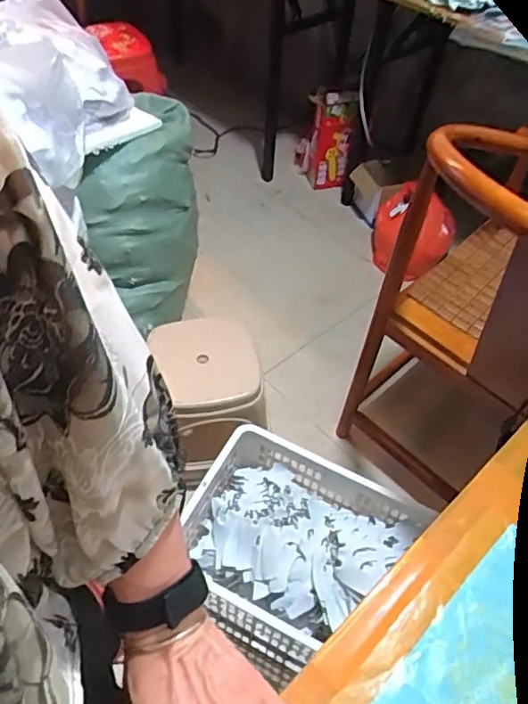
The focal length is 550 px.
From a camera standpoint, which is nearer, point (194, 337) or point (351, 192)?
point (194, 337)

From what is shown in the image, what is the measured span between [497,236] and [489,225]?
0.03 metres

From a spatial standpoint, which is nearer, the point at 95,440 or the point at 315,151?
the point at 95,440

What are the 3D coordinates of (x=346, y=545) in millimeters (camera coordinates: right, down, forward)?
(148, 348, 993)

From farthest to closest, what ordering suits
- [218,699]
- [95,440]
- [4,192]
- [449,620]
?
1. [449,620]
2. [218,699]
3. [95,440]
4. [4,192]

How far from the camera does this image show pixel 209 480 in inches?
40.02

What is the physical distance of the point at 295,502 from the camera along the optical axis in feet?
3.48

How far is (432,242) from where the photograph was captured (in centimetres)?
163.5

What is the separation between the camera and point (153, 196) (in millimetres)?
1250

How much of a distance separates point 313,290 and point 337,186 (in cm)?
58.3

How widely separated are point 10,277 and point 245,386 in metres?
0.88

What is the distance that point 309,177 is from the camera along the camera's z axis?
198.3 cm

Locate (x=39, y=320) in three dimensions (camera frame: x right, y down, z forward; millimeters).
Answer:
(-97, -14, 239)

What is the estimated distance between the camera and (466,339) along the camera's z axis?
95.7 cm

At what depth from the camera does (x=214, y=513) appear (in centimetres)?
105.1

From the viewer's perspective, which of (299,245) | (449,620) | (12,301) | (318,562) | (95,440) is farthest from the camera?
(299,245)

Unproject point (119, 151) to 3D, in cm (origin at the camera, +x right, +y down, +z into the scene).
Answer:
(-31.1, -43.3, 119.7)

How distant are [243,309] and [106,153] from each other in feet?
1.80

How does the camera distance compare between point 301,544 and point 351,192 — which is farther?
point 351,192

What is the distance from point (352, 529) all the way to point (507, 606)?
612 mm

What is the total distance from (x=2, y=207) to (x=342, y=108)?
1.83 m

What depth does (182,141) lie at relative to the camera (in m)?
1.27

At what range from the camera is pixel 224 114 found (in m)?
2.23
